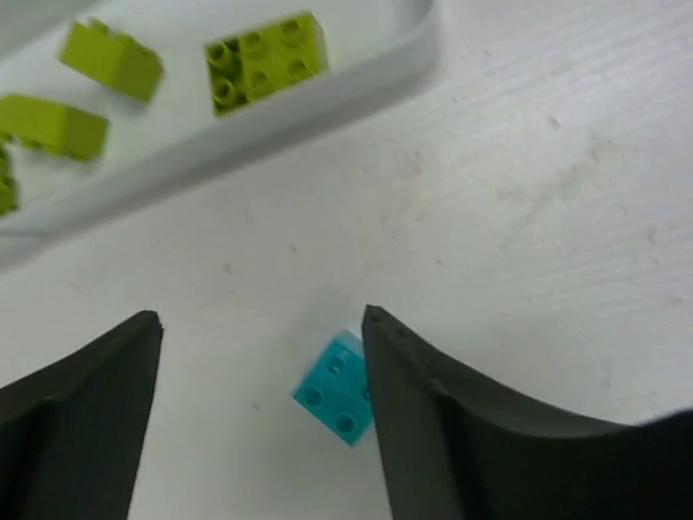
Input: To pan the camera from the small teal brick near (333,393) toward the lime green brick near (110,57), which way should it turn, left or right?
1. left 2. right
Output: 1
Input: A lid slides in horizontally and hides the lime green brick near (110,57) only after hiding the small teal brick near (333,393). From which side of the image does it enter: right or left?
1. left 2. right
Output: 2
